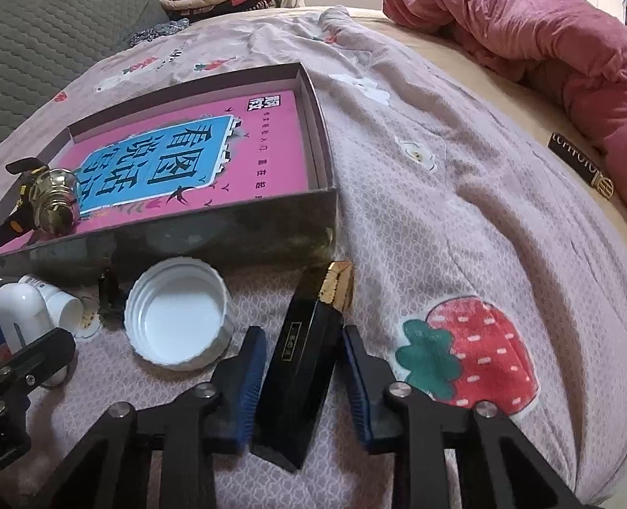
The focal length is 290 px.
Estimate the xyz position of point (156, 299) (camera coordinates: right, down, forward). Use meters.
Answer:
(-0.073, 0.021, 0.120)

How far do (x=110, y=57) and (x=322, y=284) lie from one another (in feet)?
3.459

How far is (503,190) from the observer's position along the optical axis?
0.525 feet

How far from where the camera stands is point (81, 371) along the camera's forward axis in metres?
0.104

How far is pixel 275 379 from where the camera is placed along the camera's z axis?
3.74 inches

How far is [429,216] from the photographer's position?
144 mm

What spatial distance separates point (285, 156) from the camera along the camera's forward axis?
179mm

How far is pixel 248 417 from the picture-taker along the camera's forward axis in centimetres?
7.4

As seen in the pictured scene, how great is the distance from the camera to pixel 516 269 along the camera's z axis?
0.434 feet

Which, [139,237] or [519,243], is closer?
[139,237]

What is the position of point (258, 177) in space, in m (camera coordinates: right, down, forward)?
(-0.032, -0.045, 0.167)

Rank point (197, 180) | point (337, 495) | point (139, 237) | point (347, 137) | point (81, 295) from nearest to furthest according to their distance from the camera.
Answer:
1. point (337, 495)
2. point (139, 237)
3. point (81, 295)
4. point (197, 180)
5. point (347, 137)

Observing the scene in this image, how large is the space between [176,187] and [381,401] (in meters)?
0.167

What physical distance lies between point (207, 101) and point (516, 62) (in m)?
0.585

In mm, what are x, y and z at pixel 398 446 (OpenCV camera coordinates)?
(22, 50, 62)

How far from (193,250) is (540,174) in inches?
10.32

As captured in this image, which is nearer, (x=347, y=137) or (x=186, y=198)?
(x=186, y=198)

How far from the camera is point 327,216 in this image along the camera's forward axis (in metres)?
0.117

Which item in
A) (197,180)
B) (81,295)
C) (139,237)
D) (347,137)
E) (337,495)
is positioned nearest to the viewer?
(337,495)

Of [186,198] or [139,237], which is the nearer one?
[139,237]

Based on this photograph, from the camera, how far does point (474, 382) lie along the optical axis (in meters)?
0.095

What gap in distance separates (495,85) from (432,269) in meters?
0.482

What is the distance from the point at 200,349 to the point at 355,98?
237 millimetres
